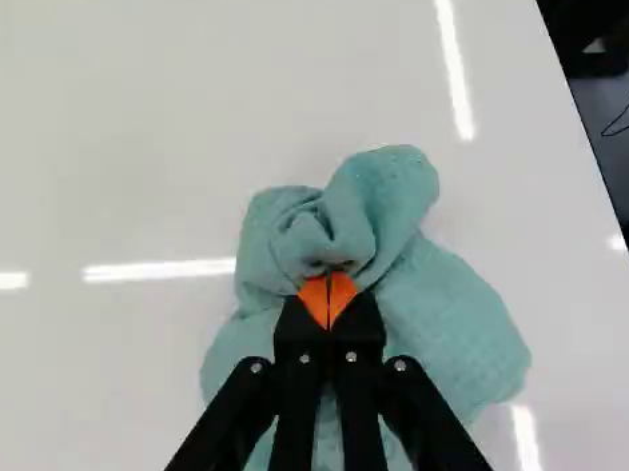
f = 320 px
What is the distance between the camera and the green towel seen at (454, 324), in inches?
6.8
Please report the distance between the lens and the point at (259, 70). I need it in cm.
26.4
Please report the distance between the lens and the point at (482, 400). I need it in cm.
16.7
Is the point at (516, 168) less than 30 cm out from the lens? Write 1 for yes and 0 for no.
1
